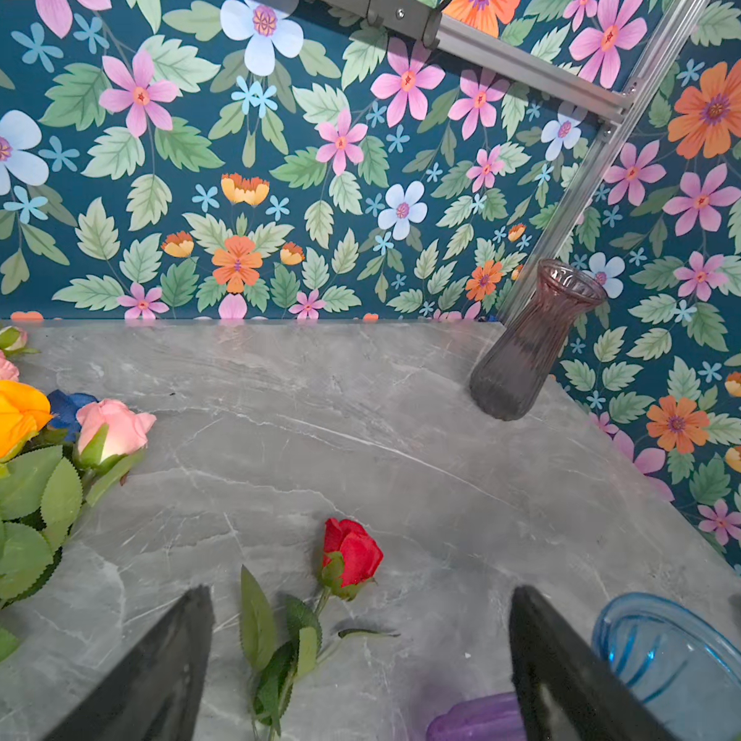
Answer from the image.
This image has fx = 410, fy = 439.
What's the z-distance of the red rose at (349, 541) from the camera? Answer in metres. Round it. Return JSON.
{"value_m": 0.37}
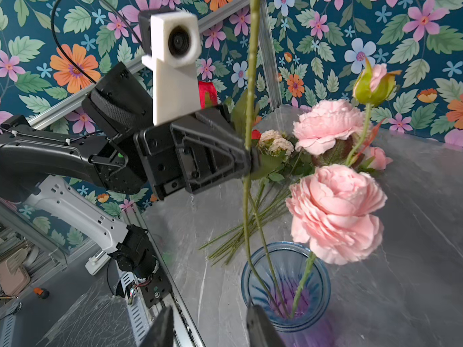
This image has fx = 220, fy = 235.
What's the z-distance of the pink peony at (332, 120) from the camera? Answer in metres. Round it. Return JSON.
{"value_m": 0.21}
